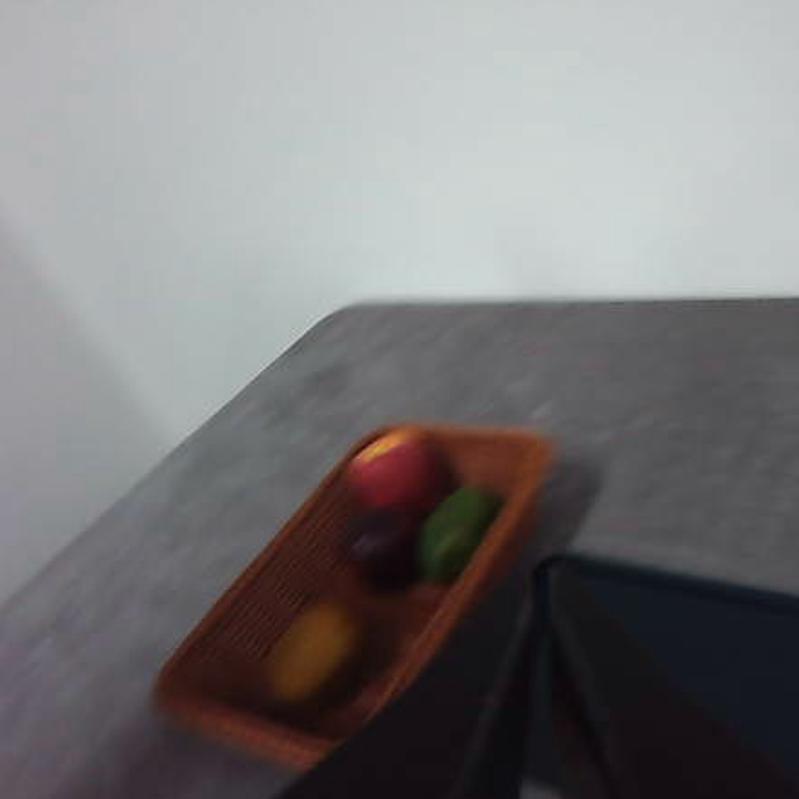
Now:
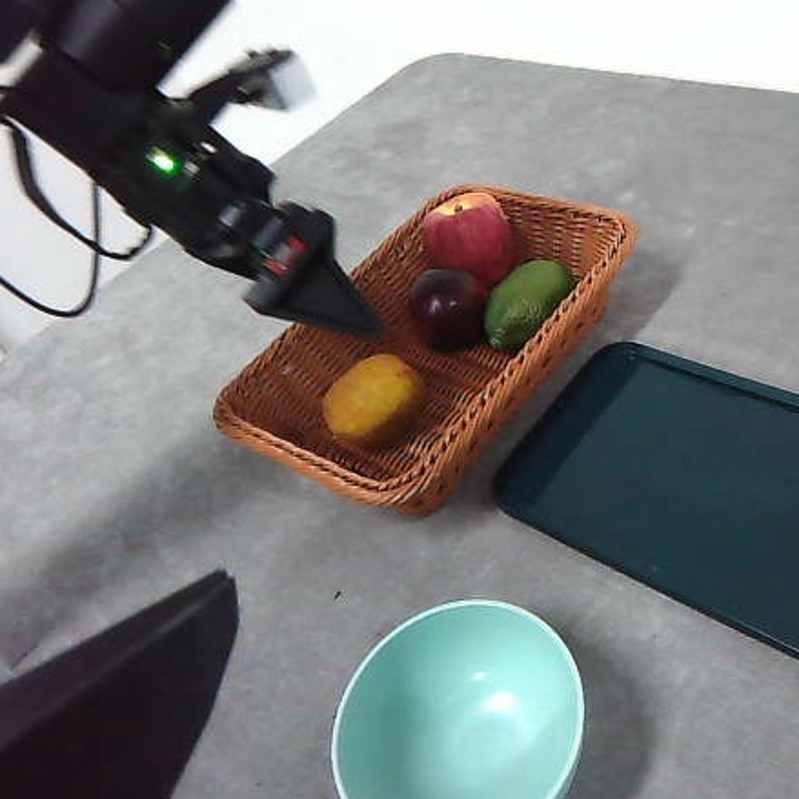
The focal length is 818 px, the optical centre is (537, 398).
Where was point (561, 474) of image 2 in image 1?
hidden
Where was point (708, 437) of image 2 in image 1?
[653, 640]
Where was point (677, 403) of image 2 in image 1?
[618, 609]
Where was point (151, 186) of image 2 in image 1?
moved
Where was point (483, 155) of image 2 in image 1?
[403, 391]
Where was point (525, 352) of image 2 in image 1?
[462, 581]
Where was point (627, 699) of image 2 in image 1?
out of view
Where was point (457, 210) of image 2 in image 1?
[381, 450]
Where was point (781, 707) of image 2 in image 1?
out of view
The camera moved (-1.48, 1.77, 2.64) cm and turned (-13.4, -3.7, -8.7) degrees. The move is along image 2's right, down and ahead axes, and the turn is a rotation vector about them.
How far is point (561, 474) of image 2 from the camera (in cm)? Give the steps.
Same point in image 1: hidden, so can't triangulate
Depth by eye ≈ 53.1 cm
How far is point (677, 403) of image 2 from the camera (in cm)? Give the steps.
Same point in image 1: (618, 609)
Lens distortion: small
Corrected for the turn = (618, 609) rotated by (13.4, 3.7, 8.7) degrees = (650, 428)
Disparity in x = 650 − 677 = -27 px
Pixels from centre = 650 − 537 = 113 px
Depth = (focal length × move right − pixels from centre × move ahead) ÷ disparity = (818 × (-1.48) − 113 × 2.64) ÷ (-27) = (-1210.64 − 298.32) ÷ (-27) = -1508.96 ÷ (-27) = 55.9 cm
